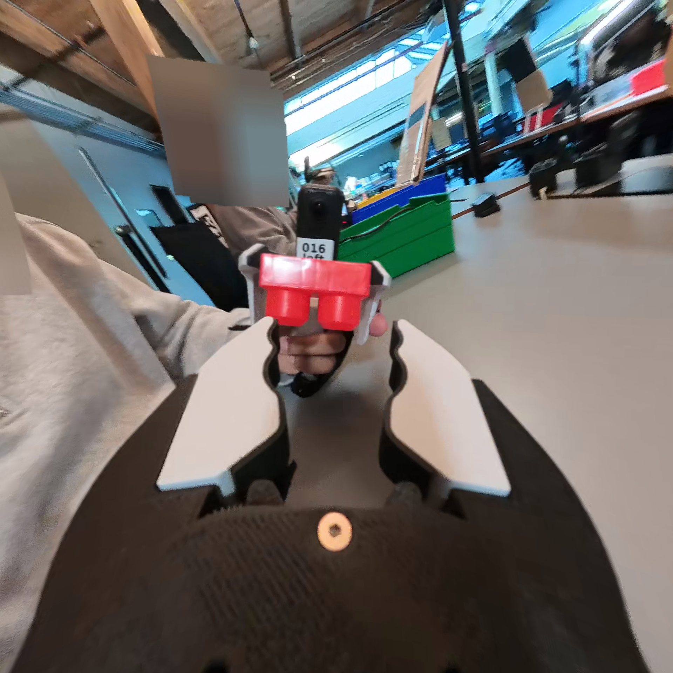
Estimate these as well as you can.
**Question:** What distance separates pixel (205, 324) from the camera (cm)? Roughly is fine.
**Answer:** 41 cm

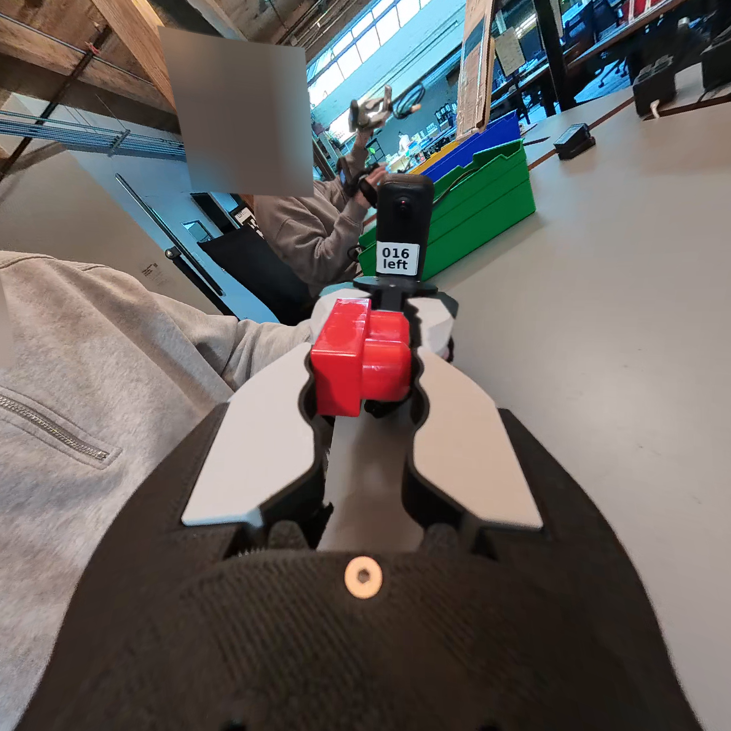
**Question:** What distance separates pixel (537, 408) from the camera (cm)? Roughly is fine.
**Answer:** 21 cm

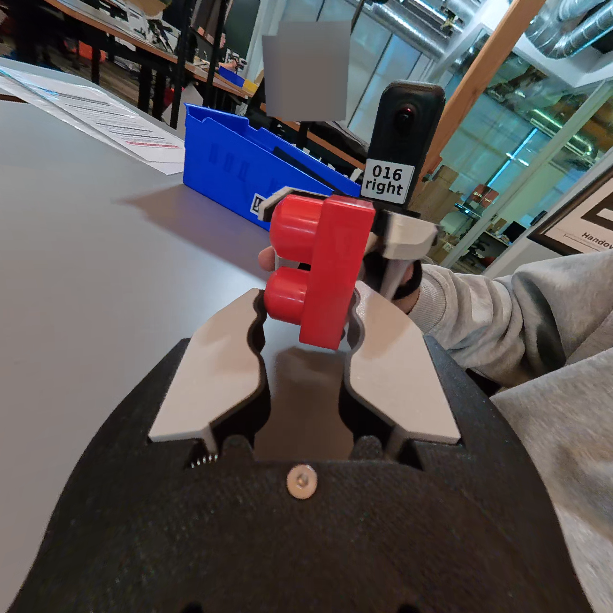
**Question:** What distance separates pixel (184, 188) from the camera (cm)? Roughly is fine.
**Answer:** 39 cm

